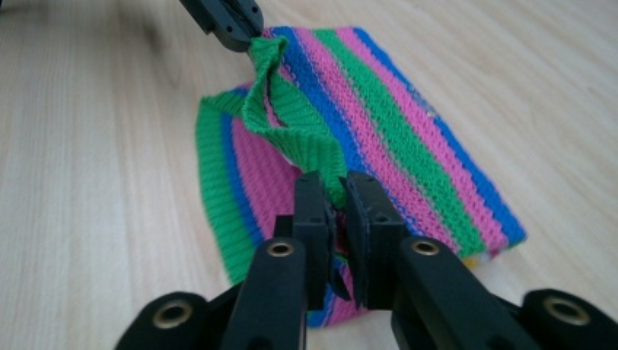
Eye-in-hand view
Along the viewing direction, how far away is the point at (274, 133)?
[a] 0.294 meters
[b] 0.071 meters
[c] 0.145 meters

[c] 0.145 meters

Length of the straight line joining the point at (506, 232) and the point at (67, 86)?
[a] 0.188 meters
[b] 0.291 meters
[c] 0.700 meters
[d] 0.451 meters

[b] 0.291 meters

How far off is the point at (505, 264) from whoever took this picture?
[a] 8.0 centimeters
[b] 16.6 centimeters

[b] 16.6 centimeters

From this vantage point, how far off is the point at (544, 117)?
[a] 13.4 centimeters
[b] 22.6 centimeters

[b] 22.6 centimeters

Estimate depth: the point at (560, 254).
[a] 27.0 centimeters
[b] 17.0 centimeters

[b] 17.0 centimeters

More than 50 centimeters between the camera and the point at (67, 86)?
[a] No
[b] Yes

[a] No

